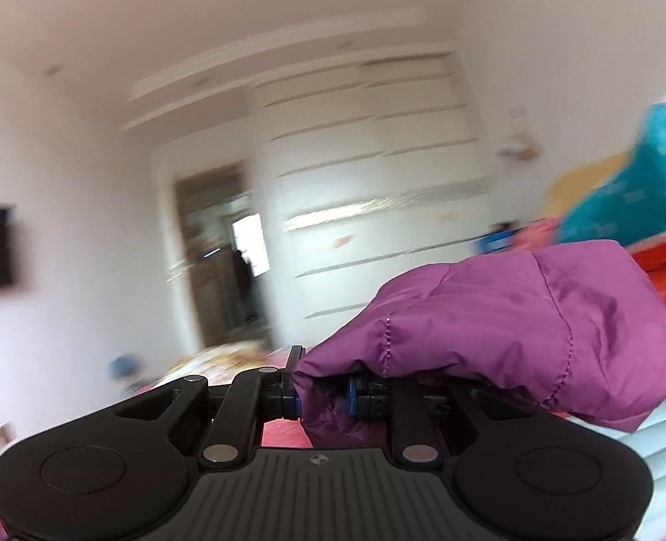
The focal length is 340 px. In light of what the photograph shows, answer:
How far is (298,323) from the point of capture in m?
2.398

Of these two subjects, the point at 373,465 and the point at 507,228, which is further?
the point at 507,228

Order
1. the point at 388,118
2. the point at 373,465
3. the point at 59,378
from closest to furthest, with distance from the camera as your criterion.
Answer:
the point at 373,465
the point at 59,378
the point at 388,118

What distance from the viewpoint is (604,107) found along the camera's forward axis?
904 mm

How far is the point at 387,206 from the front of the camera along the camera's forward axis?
2229mm

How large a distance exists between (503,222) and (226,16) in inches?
88.39

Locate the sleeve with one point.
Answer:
[502, 326]

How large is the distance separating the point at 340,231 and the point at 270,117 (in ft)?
3.344

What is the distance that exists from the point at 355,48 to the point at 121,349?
272.5 centimetres

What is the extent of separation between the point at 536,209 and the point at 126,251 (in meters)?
2.819

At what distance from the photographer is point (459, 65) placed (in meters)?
2.063

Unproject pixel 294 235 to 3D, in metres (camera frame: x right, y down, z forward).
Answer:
(-0.264, -0.244, 2.347)

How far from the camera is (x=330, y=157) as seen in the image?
2.261m

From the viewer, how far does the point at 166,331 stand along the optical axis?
252.7 cm

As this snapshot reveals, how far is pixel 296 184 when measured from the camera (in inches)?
91.39

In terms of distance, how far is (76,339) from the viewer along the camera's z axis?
1623mm

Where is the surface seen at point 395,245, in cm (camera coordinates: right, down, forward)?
(41.5, -16.8, 224.6)

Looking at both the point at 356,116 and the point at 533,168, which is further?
the point at 356,116
